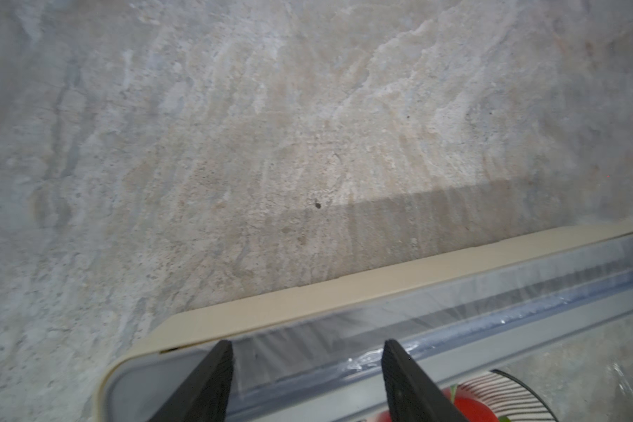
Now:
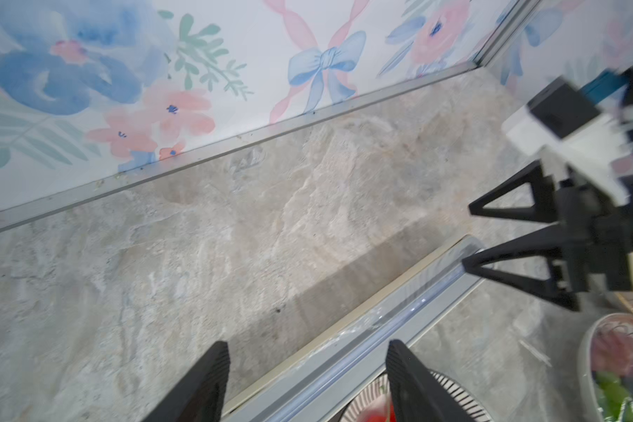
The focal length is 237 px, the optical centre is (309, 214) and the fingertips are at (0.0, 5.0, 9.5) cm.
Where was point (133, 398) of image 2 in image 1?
[56, 236]
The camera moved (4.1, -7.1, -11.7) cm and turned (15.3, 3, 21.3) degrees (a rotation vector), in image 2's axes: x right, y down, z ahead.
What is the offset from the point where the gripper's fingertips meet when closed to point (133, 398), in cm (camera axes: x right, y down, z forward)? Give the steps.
Same point in image 1: (56, 236)
Lens distortion: small
Without the rotation = (56, 236) rotated by (-15.3, -3, -21.3) degrees = (36, 420)
Disparity in x = 36 - 133 = -97 px
Pixels from centre = 36 - 309 = -273 px
Depth = (focal length × move right - pixels from centre × move ahead) / disparity = (237 × 4.1 - (-273) × (-11.7)) / (-97) = (971.7 - 3194.1) / (-97) = -2222.4 / (-97) = 22.9 cm
Right of the camera ≈ -17.1 cm
Down from the camera ≈ 16.8 cm
Offset = (right, down, depth) - fingertips = (-17.1, 16.8, 22.9) - (0.0, 5.0, 9.5) = (-17.1, 11.8, 13.4) cm
Is that point where the fingertips would close? no
